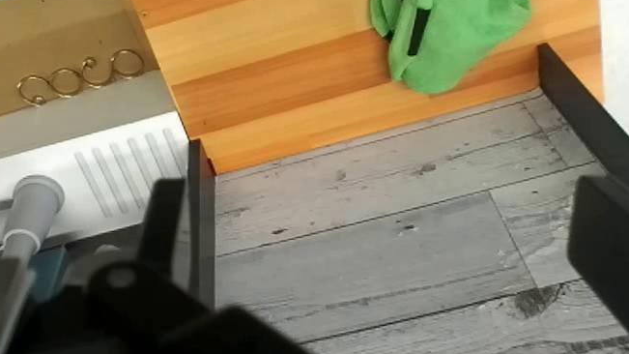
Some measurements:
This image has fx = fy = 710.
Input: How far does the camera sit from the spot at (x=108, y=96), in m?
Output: 0.73 m from the camera.
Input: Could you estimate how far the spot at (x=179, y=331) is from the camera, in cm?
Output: Roughly 9 cm from the viewpoint.
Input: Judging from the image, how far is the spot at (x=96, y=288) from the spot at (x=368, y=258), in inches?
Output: roughly 18 in
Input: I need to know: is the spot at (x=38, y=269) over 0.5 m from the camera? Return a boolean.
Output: True
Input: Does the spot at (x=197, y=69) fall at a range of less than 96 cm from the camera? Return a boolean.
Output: True
